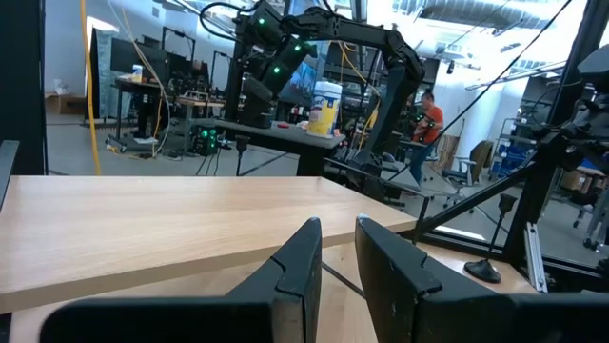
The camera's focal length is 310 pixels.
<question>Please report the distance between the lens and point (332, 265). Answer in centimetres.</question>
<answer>54.4</answer>
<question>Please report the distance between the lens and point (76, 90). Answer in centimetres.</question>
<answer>370.4</answer>
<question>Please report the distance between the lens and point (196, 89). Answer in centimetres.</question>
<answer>405.6</answer>
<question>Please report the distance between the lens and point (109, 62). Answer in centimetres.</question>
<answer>354.0</answer>
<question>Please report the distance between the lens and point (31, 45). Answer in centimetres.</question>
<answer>174.7</answer>
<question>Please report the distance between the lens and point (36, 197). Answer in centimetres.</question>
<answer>25.1</answer>
